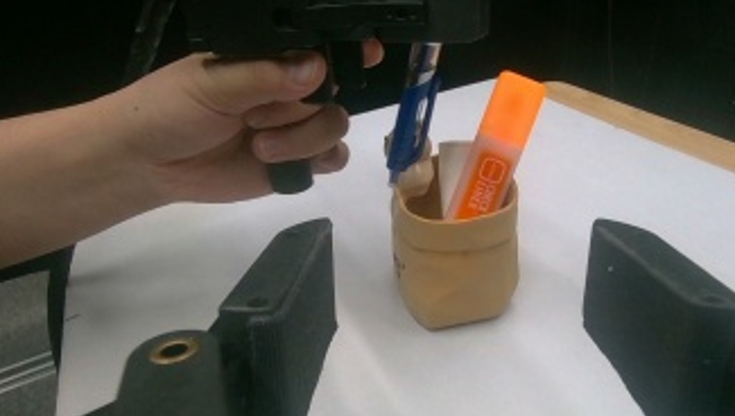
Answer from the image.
- Please tell me whether the spot at pixel <399, 10> or the orange highlighter @ <494, 150> is farther from the camera.
- the orange highlighter @ <494, 150>
- I'm trying to tell which is farther from the camera, the spot at pixel <324, 204> or the spot at pixel <702, 342>.
- the spot at pixel <324, 204>
- Give me the range from the camera to the tan pouch @ <455, 258>.
- about 24.7cm
- Depth of the spot at pixel <16, 139> from the viewer?
- about 26.3cm
